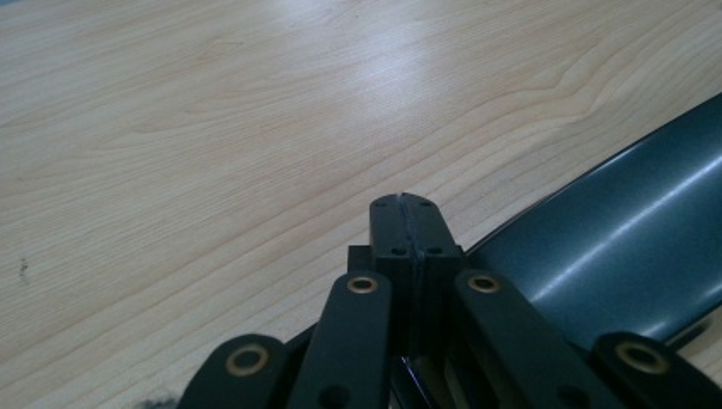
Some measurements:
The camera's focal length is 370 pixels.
1. What's the depth of the glossy top cover at (629, 247) in this frame?
The distance from the camera to the glossy top cover at (629, 247) is 10.3 cm.
2. What's the depth of pixel (252, 186) in this frame?
The distance from the camera to pixel (252, 186) is 19.0 cm.
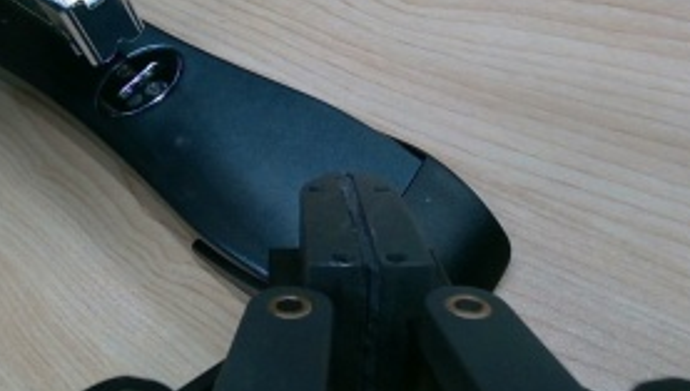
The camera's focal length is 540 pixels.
3. What's the depth of pixel (235, 80) in this frame?
The distance from the camera to pixel (235, 80) is 14.8 cm.
4. What's the depth of the round metal anvil at (140, 83) in this frame?
The distance from the camera to the round metal anvil at (140, 83) is 15.0 cm.
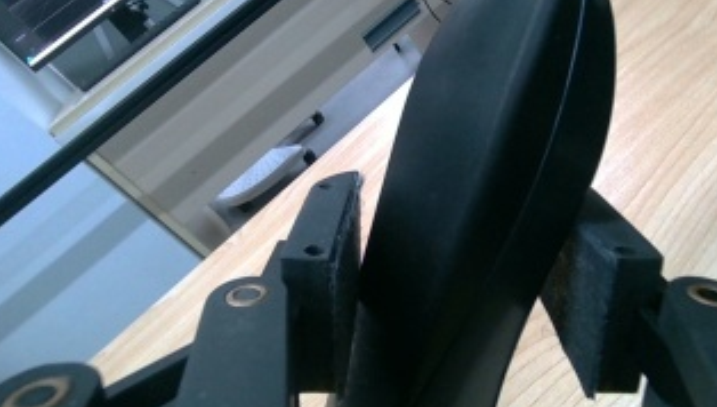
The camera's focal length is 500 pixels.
5. What's the depth of the lid at (489, 161) in this frame?
The distance from the camera to the lid at (489, 161) is 7.1 cm.
6. What's the depth of pixel (51, 238) in this frame?
The distance from the camera to pixel (51, 238) is 132.3 cm.
